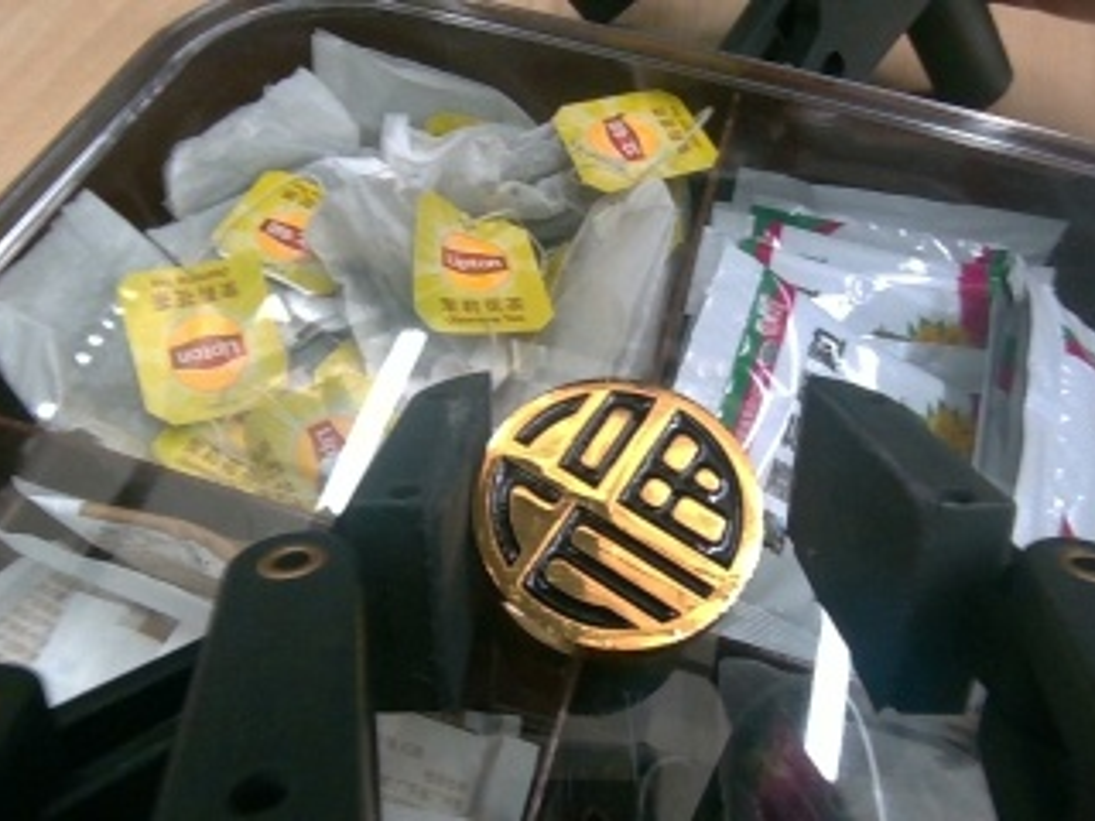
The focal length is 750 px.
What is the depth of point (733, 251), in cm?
14.2
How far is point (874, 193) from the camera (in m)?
0.182
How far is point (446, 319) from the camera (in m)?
0.141
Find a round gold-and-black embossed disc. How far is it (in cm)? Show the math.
Pixel: (617, 501)
Opposite edges: (477, 518), (761, 518)
Apparent size = 761 - 477 = 284 px
True size ≈ 3.3 cm
Distance = focal length * true size / apparent size = 750 * 3.3 / 284 = 8.7 cm
